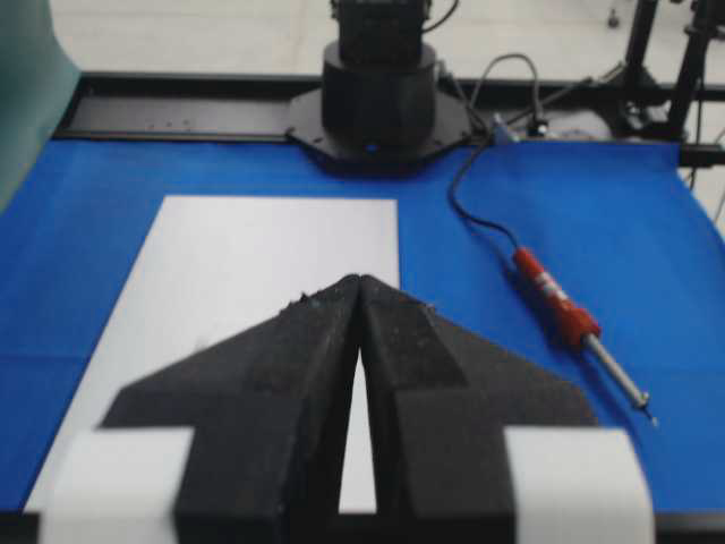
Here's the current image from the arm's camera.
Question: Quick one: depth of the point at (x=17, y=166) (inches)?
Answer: about 26.2 in

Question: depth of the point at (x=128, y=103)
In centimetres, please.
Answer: about 85.4 cm

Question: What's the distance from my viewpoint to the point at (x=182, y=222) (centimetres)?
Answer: about 63.8 cm

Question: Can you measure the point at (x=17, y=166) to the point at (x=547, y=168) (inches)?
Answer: about 20.3 in

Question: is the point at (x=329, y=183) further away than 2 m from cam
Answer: no

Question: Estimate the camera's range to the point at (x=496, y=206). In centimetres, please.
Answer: about 66.7 cm

